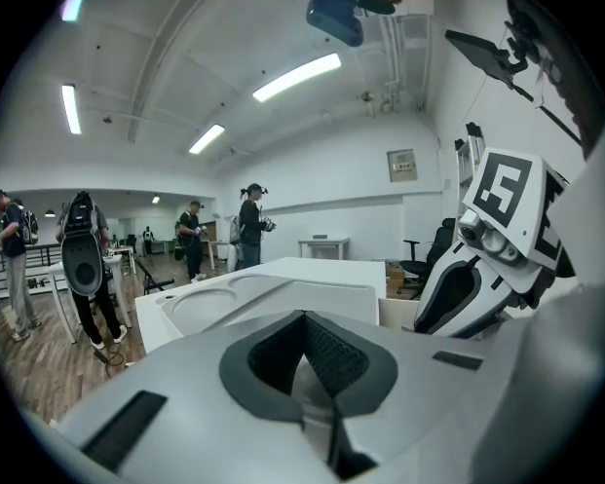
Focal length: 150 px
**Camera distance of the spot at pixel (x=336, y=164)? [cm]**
244.4 cm

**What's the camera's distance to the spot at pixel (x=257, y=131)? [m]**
2.731 m

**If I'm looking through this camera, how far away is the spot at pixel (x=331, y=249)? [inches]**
109.8 in

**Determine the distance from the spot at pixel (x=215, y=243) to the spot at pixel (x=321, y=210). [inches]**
101.8 in

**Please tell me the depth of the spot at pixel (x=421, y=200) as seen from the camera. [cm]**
192.3 cm

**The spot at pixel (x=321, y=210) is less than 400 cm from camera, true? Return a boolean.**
True

